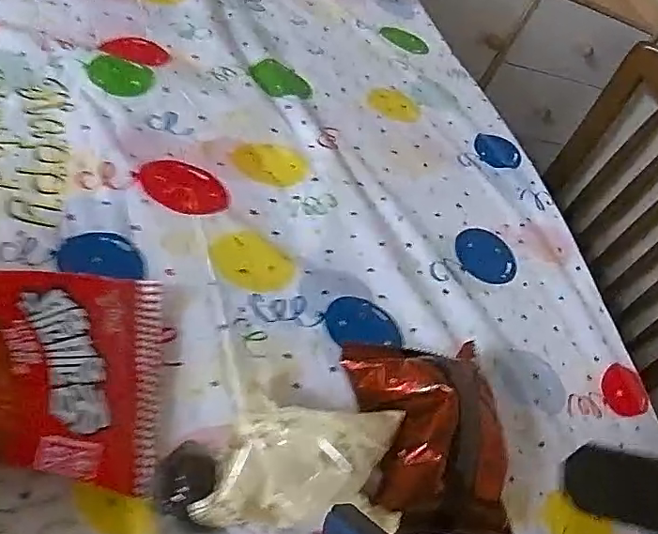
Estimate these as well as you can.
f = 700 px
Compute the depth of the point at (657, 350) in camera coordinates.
approximately 40.1 in

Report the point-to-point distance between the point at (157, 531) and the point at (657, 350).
approximately 38.0 in

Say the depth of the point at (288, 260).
approximately 14.7 in

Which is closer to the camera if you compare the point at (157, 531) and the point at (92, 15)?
the point at (157, 531)

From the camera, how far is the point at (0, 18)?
approximately 16.2 in

